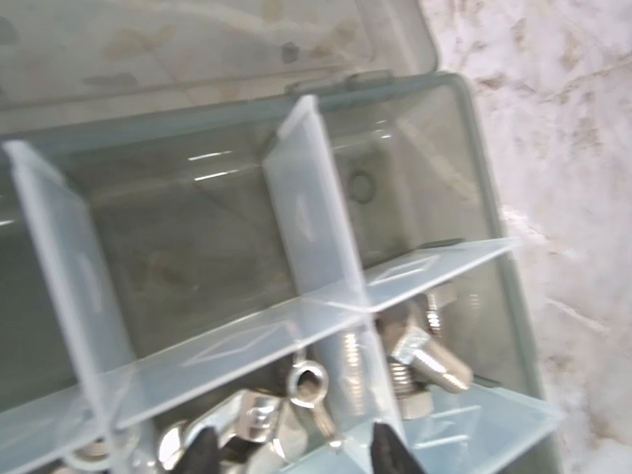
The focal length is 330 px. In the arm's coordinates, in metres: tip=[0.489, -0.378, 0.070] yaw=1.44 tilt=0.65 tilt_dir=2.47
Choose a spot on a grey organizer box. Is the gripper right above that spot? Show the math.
Grey organizer box: pixel (114, 226)
Where the gripper would land: (264, 403)
Offset right in the picture ≈ -0.055 m
Offset up in the picture ≈ 0.063 m
Picture right, in the arm's axes = (cos(yaw), sin(yaw)) = (cos(1.44), sin(1.44)) = (0.130, 0.991)
Picture up, in the arm's axes = (-sin(yaw), cos(yaw)) = (-0.991, 0.130)
Move = offset right * picture right + offset up * picture up = -0.055 * (0.130, 0.991) + 0.063 * (-0.991, 0.130) = (-0.070, -0.046) m
Goal = tip + move = (0.489, -0.378) + (-0.070, -0.046) = (0.419, -0.424) m
Distance to move = sqrt((-0.070)^2 + (-0.046)^2) = 0.084 m
Lined up (within 0.02 m)? 0.084 >= 0.02, so no
